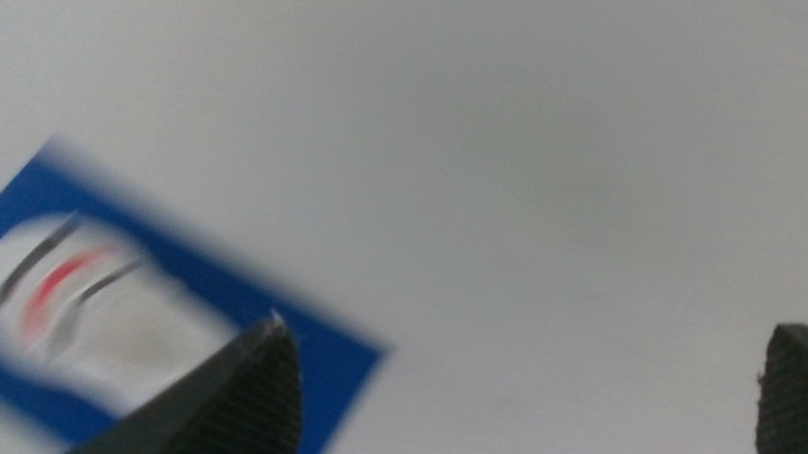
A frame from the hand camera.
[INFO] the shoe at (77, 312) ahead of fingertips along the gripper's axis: 182mm
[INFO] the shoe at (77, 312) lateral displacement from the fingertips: 181mm to the left
